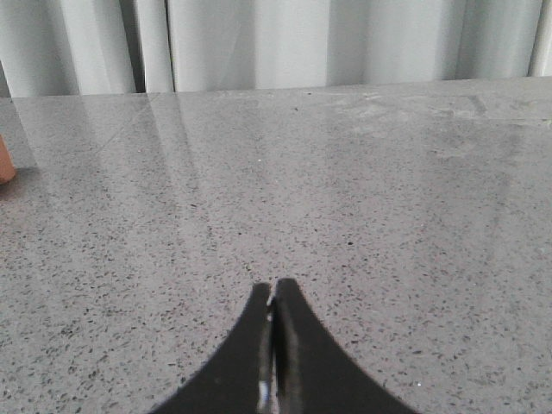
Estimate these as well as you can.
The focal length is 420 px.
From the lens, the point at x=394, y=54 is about 63.1 centimeters away.
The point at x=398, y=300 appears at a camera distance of 22.7 centimeters.
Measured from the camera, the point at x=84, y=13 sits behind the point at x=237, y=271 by 34.8 centimeters.
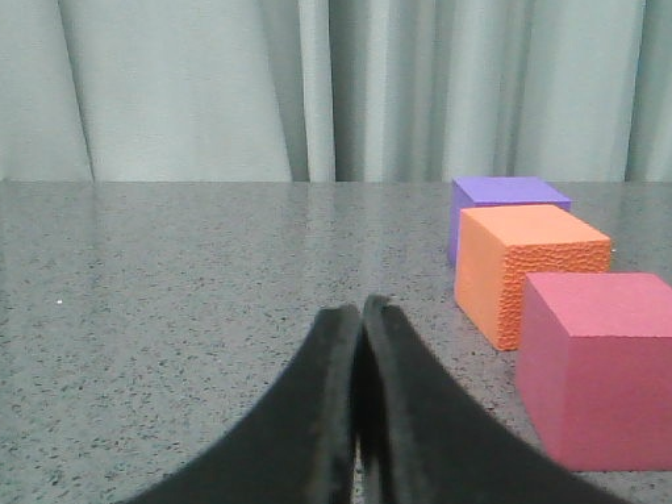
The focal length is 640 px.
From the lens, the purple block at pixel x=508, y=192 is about 41.5 centimeters away.
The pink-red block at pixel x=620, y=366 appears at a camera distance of 24.1 centimeters.
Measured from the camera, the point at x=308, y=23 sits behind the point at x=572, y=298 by 34.5 centimeters.
